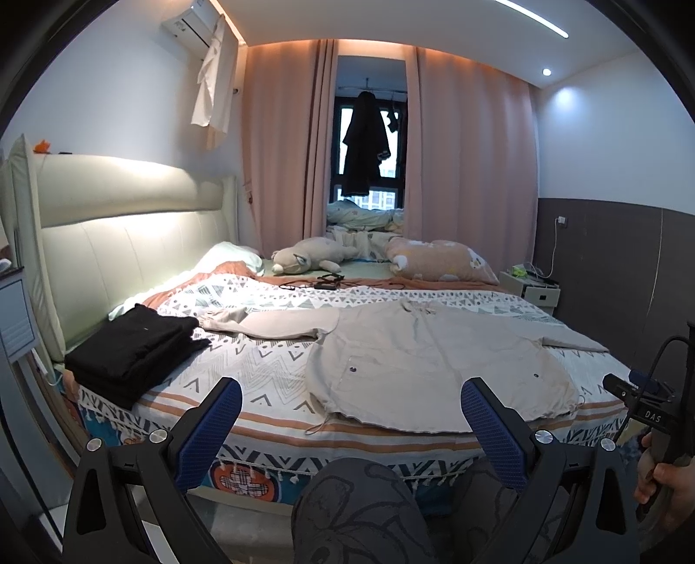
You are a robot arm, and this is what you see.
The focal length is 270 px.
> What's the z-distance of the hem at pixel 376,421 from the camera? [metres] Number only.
0.41
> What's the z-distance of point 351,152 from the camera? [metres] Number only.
2.06
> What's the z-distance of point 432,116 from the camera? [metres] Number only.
1.65
